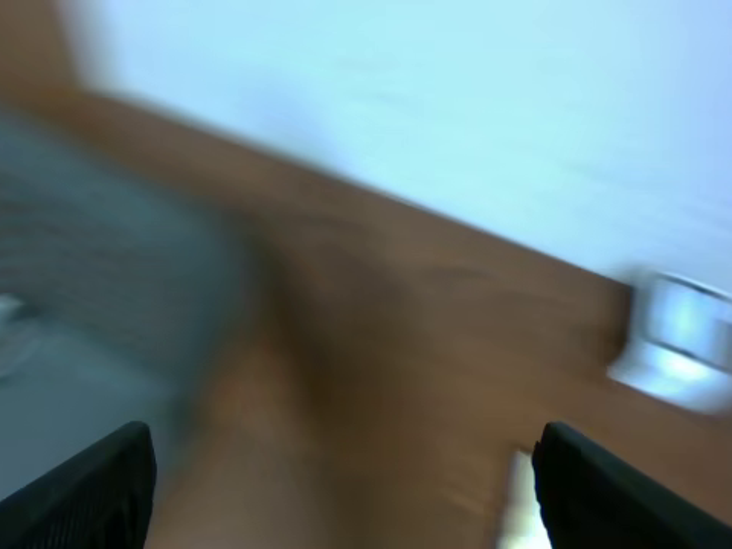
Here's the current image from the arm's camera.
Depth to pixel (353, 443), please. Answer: around 19.4 inches
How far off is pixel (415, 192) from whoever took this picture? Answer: around 25.0 inches
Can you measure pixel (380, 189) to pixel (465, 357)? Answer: around 9.4 inches
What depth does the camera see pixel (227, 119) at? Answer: around 25.2 inches
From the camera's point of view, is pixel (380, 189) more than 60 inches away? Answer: no
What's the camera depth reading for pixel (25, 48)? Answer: around 22.7 inches
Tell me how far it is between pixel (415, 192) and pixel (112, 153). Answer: around 15.4 inches
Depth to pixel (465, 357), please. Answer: around 22.5 inches
